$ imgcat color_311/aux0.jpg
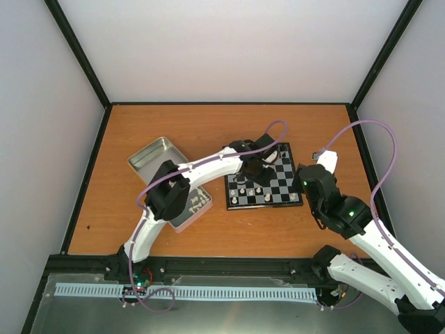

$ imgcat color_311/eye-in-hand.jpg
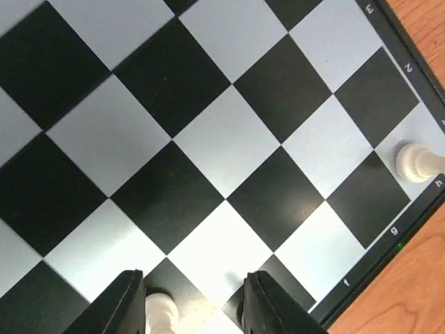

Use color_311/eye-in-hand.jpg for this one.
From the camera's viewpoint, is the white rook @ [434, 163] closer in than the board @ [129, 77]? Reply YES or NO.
NO.
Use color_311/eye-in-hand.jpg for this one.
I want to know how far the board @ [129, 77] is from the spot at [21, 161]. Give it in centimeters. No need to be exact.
~5 cm.
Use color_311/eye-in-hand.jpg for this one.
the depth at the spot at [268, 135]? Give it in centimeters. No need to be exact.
~15 cm.
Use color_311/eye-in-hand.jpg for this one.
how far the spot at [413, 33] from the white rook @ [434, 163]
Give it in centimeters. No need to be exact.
~7 cm.
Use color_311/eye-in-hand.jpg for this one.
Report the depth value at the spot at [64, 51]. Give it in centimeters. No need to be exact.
~12 cm.
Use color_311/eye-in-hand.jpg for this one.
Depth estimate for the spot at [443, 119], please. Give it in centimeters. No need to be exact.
~17 cm.
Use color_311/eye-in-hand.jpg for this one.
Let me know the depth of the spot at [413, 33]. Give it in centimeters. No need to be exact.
~18 cm.
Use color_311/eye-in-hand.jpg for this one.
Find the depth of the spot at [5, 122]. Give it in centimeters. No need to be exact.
~12 cm.
